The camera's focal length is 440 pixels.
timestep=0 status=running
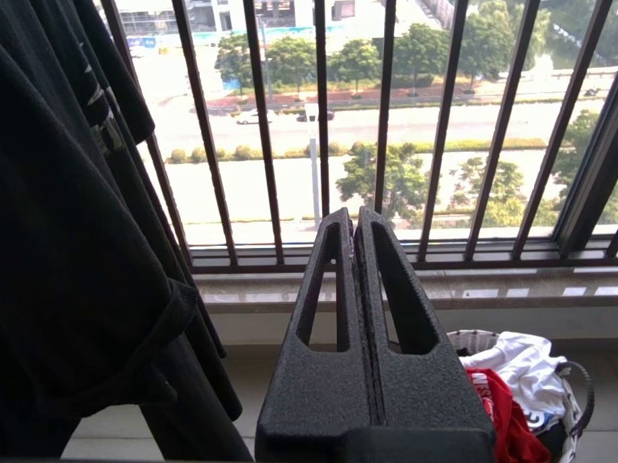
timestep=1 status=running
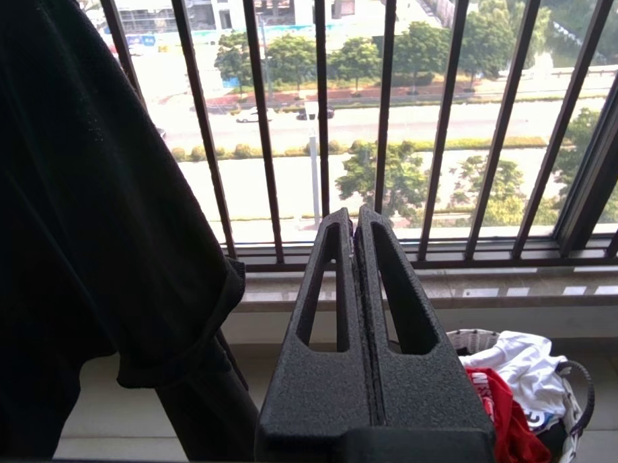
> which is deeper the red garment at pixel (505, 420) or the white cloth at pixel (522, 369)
The white cloth
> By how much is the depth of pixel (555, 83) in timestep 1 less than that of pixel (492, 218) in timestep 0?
25.1 cm
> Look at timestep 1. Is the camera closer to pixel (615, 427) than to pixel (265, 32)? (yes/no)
No
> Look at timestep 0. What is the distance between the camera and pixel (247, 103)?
91.8 cm
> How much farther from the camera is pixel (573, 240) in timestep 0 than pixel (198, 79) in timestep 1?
25.5 cm
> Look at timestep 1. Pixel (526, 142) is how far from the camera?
96.9 cm
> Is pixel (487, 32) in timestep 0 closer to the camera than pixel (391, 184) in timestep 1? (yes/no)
Yes
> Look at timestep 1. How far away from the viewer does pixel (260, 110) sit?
90.5 cm
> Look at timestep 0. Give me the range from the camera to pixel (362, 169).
102.4 cm
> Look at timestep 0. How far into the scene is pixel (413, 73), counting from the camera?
86.6 cm
